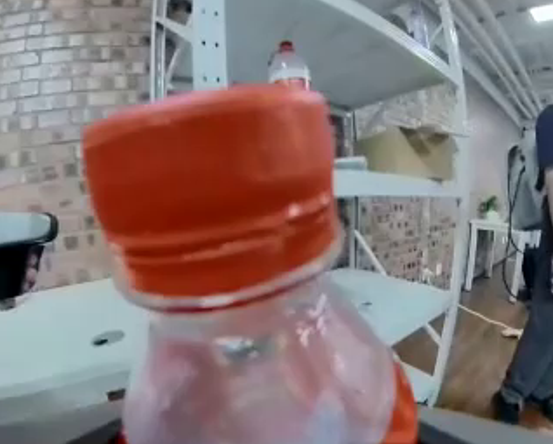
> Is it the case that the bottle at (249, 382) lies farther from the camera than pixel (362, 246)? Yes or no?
no
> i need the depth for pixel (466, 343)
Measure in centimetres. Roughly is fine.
Approximately 144 cm.
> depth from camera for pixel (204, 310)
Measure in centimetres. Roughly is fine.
Around 5 cm.
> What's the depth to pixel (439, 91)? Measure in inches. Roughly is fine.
I'd say 80 in.
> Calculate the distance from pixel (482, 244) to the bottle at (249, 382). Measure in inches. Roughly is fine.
I get 145 in.
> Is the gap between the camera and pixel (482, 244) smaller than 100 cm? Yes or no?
no
